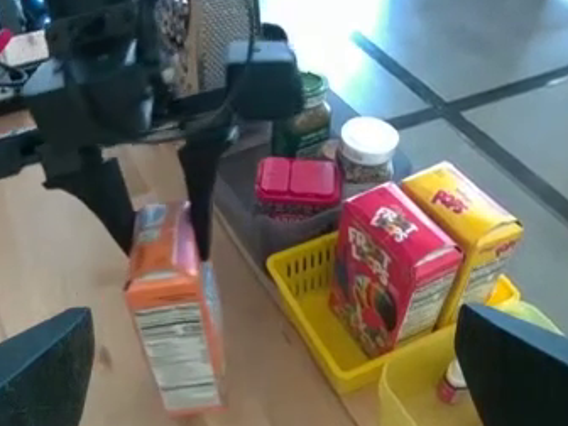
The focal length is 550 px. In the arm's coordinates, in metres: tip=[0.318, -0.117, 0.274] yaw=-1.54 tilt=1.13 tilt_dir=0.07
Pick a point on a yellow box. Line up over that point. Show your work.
Yellow box: pixel (469, 218)
Spot straight below the gripper: below the picture
Offset right in the picture ≈ 0.125 m
Offset up in the picture ≈ 0.188 m
Picture right, in the arm's axes = (cos(yaw), sin(yaw)) = (cos(-1.54), sin(-1.54)) = (0.031, -1.000)
Picture up, in the arm's axes = (-sin(yaw), cos(yaw)) = (1.000, 0.031)
Move = offset right × picture right + offset up × picture up = 0.125 × (0.031, -1.000) + 0.188 × (1.000, 0.031) = (0.192, -0.119) m
Goal = tip + move = (0.318, -0.117) + (0.192, -0.119) = (0.510, -0.236) m
Distance to move = √(0.192² + (-0.119)²) = 0.226 m
Lined up already (within 0.02 m)? 0.226 ≥ 0.02, so no
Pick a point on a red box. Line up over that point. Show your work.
Red box: pixel (387, 262)
Spot straight below the gripper: below the picture
Offset right in the picture ≈ 0.073 m
Offset up in the picture ≈ 0.170 m
Picture right, in the arm's axes = (cos(yaw), sin(yaw)) = (cos(-1.54), sin(-1.54)) = (0.031, -1.000)
Picture up, in the arm's axes = (-sin(yaw), cos(yaw)) = (1.000, 0.031)
Move = offset right × picture right + offset up × picture up = 0.073 × (0.031, -1.000) + 0.170 × (1.000, 0.031) = (0.172, -0.068) m
Goal = tip + move = (0.318, -0.117) + (0.172, -0.068) = (0.490, -0.185) m
Distance to move = √(0.172² + (-0.068)²) = 0.185 m
Lined up already (within 0.02 m)? 0.185 ≥ 0.02, so no
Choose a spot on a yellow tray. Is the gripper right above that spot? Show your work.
Yellow tray: pixel (311, 286)
Spot straight below the gripper: below the picture
Offset right in the picture ≈ 0.033 m
Offset up in the picture ≈ 0.226 m
Picture right, in the arm's axes = (cos(yaw), sin(yaw)) = (cos(-1.54), sin(-1.54)) = (0.031, -1.000)
Picture up, in the arm's axes = (-sin(yaw), cos(yaw)) = (1.000, 0.031)
Move = offset right × picture right + offset up × picture up = 0.033 × (0.031, -1.000) + 0.226 × (1.000, 0.031) = (0.227, -0.026) m
Goal = tip + move = (0.318, -0.117) + (0.227, -0.026) = (0.545, -0.143) m
Distance to move = √(0.227² + (-0.026)²) = 0.228 m
Lined up (within 0.02 m)? 0.228 ≥ 0.02, so no
